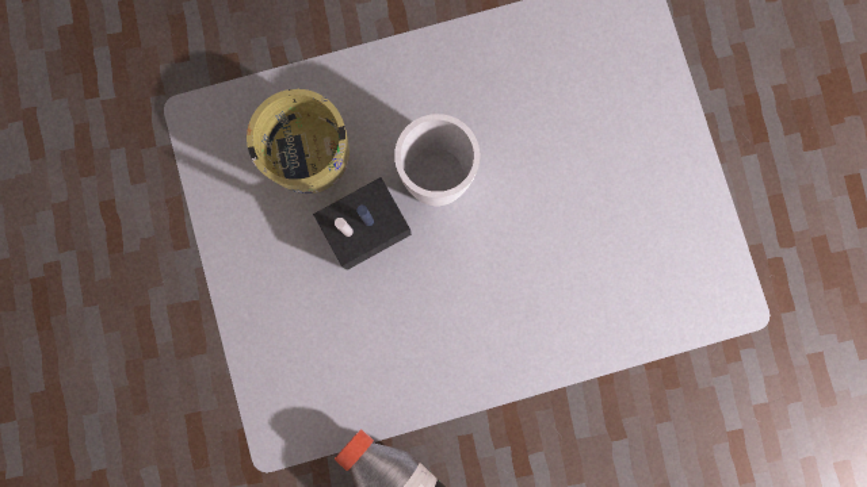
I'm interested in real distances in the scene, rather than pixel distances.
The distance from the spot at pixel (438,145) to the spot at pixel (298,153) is 116 millimeters.
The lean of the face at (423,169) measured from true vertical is 90 degrees.
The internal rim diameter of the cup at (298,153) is 66 millimeters.
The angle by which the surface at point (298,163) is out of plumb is 90 degrees.
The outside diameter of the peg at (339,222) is 8 millimeters.
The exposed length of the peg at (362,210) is 57 millimeters.
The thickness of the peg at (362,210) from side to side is 8 millimeters.
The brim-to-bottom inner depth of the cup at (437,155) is 71 millimeters.
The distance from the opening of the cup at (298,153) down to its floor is 50 millimeters.
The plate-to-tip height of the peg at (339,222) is 51 millimeters.
